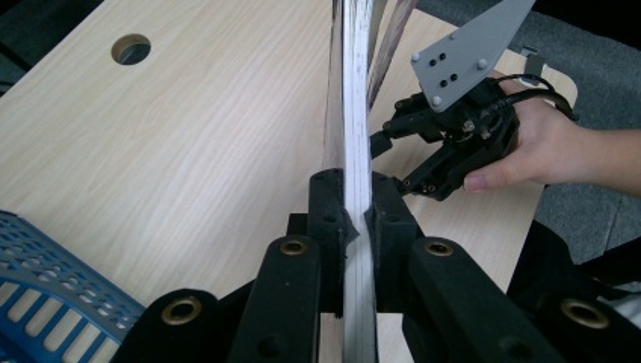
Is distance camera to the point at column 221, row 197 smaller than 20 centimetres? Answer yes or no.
No.
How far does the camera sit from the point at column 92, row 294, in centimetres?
It's roughly 27.3 centimetres from the lens.
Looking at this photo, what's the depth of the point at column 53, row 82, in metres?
Maybe 0.403 metres.
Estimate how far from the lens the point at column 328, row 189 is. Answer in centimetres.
About 10.1 centimetres.
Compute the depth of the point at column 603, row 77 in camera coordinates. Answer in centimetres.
The depth is 117.6 centimetres.
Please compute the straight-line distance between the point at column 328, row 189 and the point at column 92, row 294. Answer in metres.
Somewhere around 0.275 metres.
